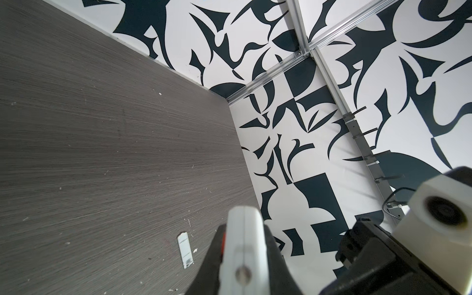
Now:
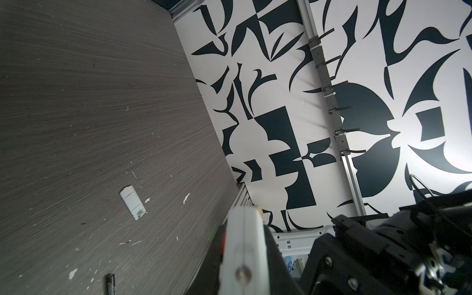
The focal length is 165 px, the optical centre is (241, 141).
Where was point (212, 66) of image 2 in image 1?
[256, 136]
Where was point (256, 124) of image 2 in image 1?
[295, 190]
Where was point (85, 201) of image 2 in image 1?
[154, 238]
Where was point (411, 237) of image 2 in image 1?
out of view
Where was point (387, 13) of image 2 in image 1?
[418, 93]
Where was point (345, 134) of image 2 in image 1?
[400, 207]
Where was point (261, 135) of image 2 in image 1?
[301, 202]
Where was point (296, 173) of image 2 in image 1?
hidden
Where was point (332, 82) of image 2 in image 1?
[373, 152]
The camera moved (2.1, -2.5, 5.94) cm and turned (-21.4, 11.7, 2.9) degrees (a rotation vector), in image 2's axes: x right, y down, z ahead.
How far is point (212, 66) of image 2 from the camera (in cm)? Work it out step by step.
Same point in image 1: (256, 136)
Lens distortion: small, but non-square pixels can throw off triangulation
Depth ≈ 68.5 cm
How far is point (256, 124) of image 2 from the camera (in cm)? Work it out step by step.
Same point in image 1: (295, 190)
Lens distortion: small
Without the rotation = (295, 190) rotated by (21.4, -11.7, -2.9) degrees = (259, 124)
Parallax in x = 259 - 256 = 3 px, too small to triangulate
Depth ≈ 69.8 cm
